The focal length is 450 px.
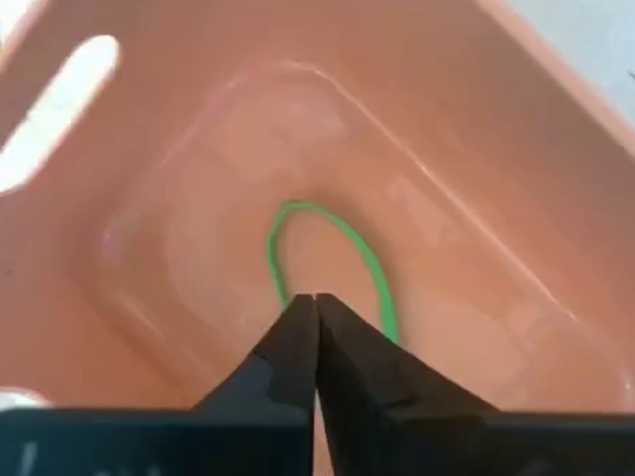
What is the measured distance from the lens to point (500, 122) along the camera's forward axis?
141 millimetres

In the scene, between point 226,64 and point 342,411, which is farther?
point 226,64

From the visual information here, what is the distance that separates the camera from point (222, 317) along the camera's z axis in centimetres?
16.2

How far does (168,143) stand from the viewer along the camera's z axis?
0.488 feet

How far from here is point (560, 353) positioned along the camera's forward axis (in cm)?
16.1

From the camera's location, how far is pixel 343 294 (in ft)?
0.52

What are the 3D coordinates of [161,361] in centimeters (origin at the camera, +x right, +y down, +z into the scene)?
(-5.8, 4.6, 16.0)

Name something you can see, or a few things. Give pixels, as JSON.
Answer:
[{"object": "green rubber band", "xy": [332, 240]}]

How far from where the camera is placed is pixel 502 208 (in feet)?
0.50

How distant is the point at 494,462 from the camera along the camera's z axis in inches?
1.52

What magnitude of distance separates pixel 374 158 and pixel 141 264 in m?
0.09

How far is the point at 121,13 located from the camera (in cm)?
8.8

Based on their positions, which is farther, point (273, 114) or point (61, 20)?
point (273, 114)

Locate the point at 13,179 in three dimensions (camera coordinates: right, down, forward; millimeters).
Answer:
(-117, -23, 160)

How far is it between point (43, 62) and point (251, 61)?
0.07m

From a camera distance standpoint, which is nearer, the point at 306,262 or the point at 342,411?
the point at 342,411

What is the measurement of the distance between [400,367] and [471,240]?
0.315ft
